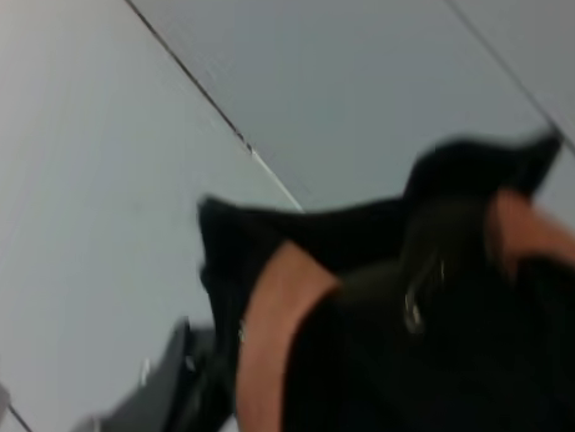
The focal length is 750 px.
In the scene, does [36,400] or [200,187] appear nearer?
[36,400]

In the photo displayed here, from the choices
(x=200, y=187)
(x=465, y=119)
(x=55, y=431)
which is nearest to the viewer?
(x=465, y=119)

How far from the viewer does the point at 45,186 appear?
0.892 m

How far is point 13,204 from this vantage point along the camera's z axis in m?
0.874

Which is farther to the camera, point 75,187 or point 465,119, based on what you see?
point 75,187

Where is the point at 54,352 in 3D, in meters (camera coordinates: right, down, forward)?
(-0.259, 0.152, 0.837)

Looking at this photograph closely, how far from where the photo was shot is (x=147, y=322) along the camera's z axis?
880 millimetres

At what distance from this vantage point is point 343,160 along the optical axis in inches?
33.37

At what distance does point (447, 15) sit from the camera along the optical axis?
63.3 centimetres

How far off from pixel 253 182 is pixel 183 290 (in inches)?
6.80

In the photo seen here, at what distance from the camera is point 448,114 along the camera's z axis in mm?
692

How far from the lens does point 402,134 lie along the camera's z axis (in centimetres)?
75.2

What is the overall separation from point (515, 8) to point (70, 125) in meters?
0.558

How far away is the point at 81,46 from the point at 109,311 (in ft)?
1.123

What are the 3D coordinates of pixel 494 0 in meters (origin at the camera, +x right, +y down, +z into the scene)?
(0.160, -0.166, 0.593)

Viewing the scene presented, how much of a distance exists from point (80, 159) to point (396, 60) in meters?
0.417

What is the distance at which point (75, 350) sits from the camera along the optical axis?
0.845 meters
